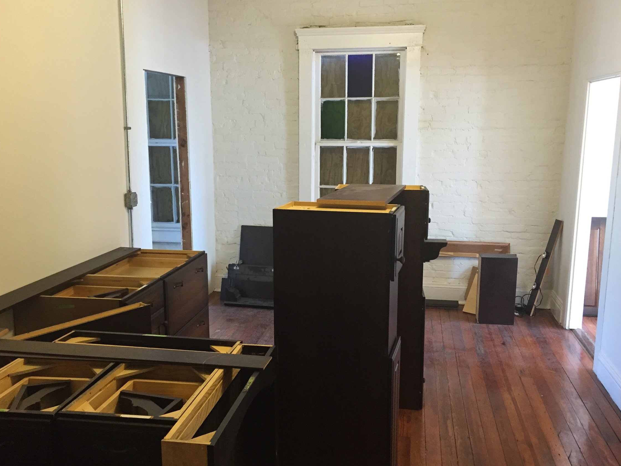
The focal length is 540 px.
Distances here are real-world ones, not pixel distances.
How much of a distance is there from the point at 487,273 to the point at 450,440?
2.13 m

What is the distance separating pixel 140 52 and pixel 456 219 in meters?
3.23

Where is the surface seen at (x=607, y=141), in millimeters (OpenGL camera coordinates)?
(2452, 757, -4442)

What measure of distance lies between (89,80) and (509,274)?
12.1 ft

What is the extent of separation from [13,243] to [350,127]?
3480 mm

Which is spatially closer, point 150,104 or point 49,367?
point 49,367

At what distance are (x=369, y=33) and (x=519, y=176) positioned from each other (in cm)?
198

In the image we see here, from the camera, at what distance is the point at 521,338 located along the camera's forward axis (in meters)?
4.50

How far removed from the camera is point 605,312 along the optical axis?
143 inches

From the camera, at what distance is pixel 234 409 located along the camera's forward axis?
60.3 inches

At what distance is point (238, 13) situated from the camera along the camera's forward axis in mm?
5351

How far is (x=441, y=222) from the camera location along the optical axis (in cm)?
533

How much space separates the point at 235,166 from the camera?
5588mm

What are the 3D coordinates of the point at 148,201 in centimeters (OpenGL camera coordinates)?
(-126, 25, -418)

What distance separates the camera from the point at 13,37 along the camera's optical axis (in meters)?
2.73

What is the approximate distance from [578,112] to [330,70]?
2299 millimetres

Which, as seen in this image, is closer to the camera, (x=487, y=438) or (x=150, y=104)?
(x=487, y=438)

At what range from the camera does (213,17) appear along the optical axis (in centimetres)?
541

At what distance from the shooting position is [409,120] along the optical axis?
17.0ft

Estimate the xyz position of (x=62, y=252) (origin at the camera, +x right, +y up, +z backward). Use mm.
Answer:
(-1458, -112, -3152)

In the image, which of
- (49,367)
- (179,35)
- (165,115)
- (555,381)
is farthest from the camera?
(165,115)

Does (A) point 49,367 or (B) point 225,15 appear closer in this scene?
(A) point 49,367

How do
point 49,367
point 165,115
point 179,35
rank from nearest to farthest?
point 49,367, point 179,35, point 165,115
